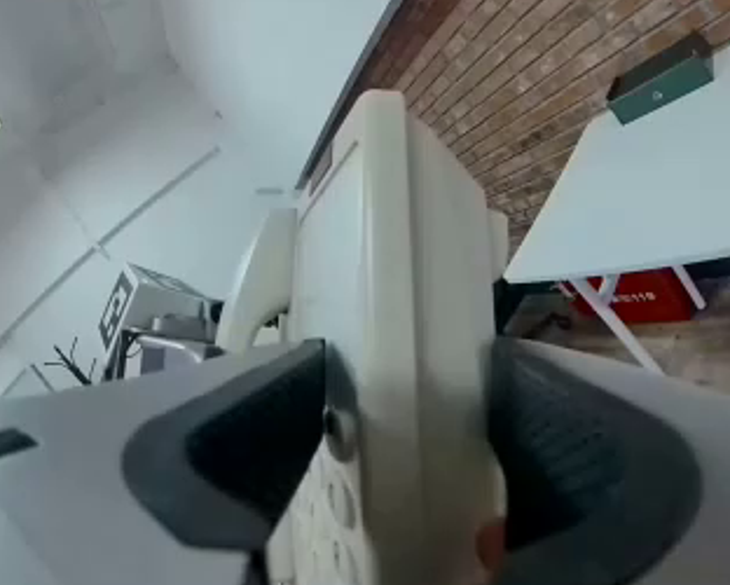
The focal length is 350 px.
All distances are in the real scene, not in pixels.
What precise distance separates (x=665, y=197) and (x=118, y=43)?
327.8cm

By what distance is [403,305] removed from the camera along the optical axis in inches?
3.41

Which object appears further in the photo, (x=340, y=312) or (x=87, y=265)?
(x=87, y=265)

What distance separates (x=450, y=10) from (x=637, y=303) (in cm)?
120.1

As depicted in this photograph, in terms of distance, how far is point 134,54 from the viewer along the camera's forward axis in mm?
2187

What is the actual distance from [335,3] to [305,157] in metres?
1.207

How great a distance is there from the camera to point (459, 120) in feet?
3.880

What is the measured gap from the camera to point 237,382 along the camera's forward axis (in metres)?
0.077

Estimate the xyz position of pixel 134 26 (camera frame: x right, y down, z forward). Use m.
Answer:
(-1.826, -1.806, 1.913)

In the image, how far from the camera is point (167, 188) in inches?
103.46

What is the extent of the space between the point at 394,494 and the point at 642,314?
55.99 inches

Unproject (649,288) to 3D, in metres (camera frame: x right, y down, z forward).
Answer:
(0.932, 0.051, 0.992)

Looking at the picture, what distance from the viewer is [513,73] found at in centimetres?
86.8

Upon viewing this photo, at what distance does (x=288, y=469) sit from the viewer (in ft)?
0.315

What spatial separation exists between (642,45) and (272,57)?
1.578 m

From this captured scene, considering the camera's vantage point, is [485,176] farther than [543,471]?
Yes

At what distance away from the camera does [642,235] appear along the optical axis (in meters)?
0.443

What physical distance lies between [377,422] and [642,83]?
2.890 ft

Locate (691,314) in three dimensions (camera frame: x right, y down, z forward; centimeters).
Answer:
(108.9, 16.1, 96.0)

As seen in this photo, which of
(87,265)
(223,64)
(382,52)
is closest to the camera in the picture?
(382,52)

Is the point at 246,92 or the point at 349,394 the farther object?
the point at 246,92

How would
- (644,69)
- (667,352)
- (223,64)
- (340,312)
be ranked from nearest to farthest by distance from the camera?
1. (340,312)
2. (644,69)
3. (667,352)
4. (223,64)

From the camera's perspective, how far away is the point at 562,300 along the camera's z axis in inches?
62.00
